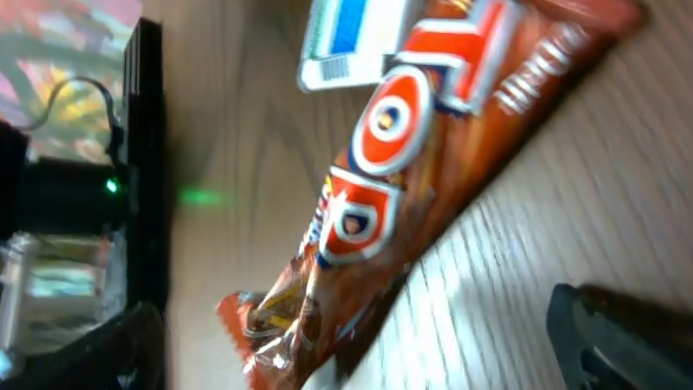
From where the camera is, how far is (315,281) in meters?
0.12

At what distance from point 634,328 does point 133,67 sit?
1.456 ft

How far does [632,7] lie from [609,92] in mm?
20

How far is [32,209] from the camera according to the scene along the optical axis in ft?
0.93

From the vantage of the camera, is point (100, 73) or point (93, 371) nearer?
point (93, 371)

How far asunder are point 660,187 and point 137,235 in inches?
13.11

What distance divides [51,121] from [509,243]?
51.35 inches

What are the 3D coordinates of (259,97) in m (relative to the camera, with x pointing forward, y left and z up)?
(0.227, 0.052, 0.058)

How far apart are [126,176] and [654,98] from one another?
35.3cm

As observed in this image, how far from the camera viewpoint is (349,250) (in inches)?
4.74

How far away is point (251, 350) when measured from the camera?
5.71 inches

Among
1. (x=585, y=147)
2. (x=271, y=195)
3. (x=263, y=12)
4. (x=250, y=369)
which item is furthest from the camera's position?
(x=263, y=12)

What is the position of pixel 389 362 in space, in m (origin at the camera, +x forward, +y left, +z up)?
(0.135, -0.015, -0.059)

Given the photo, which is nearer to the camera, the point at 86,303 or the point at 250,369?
the point at 250,369

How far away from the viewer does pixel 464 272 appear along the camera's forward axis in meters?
0.12

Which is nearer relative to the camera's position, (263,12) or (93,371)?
(93,371)

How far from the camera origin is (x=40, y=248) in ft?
3.93

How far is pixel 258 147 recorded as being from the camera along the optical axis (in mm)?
221

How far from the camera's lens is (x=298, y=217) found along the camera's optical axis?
184mm

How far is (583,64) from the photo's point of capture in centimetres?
9.8

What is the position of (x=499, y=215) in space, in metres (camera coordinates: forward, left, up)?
(0.112, -0.045, -0.006)

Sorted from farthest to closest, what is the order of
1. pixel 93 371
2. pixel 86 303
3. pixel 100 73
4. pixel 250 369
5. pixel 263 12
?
pixel 86 303 > pixel 100 73 > pixel 263 12 > pixel 250 369 > pixel 93 371

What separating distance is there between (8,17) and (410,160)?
101.0 cm
